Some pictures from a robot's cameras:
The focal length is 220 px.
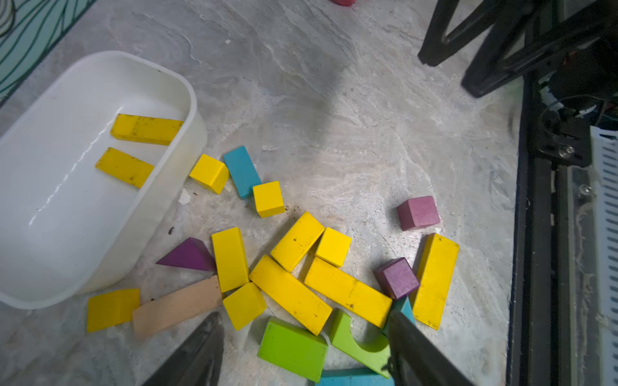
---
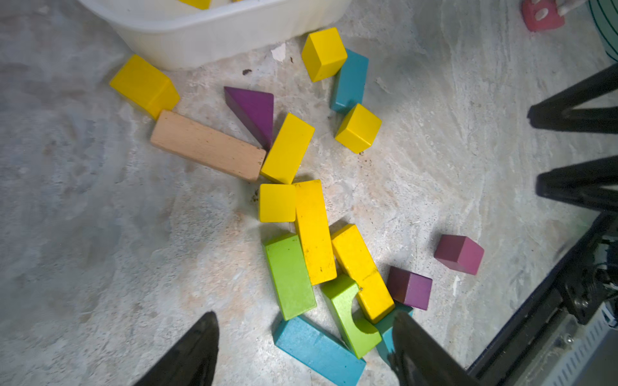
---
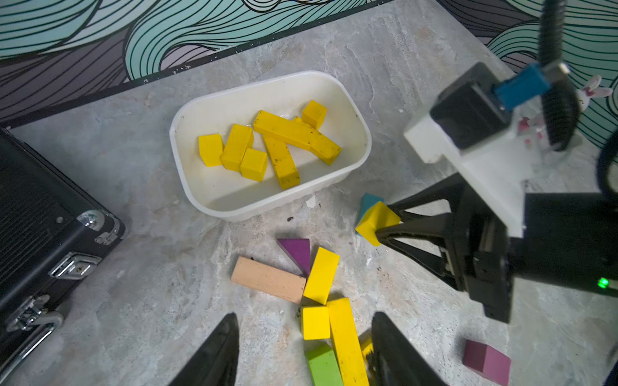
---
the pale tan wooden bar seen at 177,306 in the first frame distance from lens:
22 centimeters
